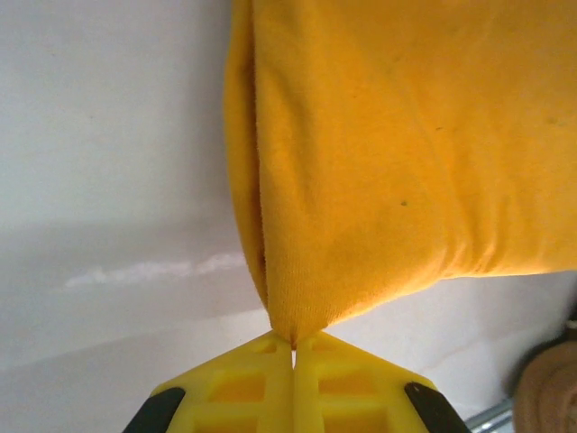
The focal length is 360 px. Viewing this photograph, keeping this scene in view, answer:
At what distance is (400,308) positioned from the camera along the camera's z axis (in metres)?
0.185

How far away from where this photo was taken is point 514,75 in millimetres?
164

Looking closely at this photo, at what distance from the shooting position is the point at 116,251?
10.8 centimetres

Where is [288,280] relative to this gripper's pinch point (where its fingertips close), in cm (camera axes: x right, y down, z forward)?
(-0.2, -1.8, 0.1)

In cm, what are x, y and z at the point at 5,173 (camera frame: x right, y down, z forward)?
(-7.2, -1.1, 8.9)

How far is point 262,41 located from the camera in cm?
10.2

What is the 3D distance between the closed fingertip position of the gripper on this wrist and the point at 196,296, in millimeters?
48

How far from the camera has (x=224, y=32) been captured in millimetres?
102

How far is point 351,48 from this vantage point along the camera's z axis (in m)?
0.119

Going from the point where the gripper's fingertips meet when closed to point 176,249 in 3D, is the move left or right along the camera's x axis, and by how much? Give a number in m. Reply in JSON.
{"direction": "left", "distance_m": 0.039}

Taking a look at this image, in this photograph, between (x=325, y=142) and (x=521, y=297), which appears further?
(x=521, y=297)

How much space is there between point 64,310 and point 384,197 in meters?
0.108

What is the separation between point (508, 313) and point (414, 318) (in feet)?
0.332

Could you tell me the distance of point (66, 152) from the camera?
9.4 centimetres

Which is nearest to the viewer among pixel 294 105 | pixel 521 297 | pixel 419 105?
pixel 294 105

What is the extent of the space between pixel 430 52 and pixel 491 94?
43 millimetres

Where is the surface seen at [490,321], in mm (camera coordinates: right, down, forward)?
(137, 71, 238)

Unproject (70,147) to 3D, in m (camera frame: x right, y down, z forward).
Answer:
(-0.058, -0.018, 0.094)

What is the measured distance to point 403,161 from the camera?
0.424 ft

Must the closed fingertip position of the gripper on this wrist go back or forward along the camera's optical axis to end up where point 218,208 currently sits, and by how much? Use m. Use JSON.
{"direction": "forward", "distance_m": 0.025}

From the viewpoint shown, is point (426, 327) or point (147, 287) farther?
point (426, 327)

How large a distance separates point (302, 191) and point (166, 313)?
6.5 centimetres

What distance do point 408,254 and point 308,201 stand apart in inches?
1.68

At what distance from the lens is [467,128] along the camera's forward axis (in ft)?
0.512

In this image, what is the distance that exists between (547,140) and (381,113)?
4.38 inches

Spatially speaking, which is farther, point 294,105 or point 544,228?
point 544,228

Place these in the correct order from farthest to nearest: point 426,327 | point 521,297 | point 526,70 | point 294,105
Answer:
point 521,297, point 426,327, point 526,70, point 294,105
